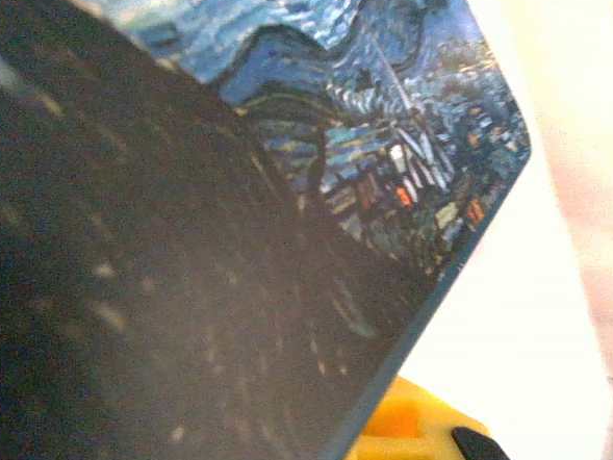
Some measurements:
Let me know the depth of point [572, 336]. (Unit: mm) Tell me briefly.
Roughly 442 millimetres from the viewpoint.

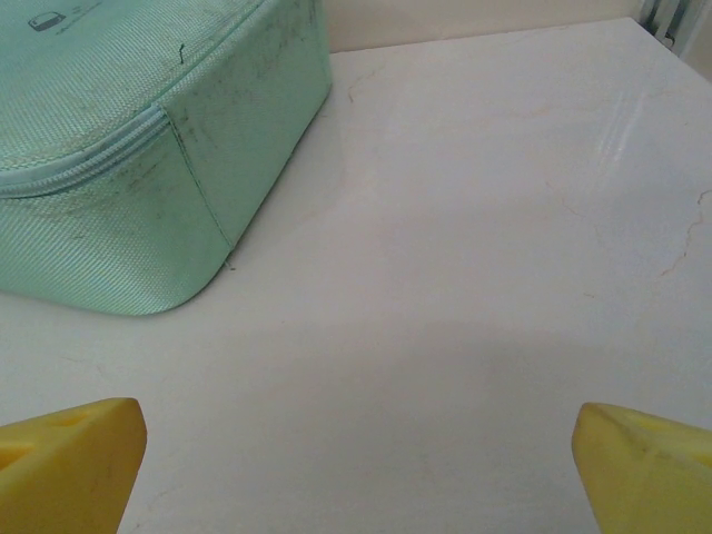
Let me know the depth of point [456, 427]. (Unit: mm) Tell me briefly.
Roughly 162 millimetres from the viewpoint.

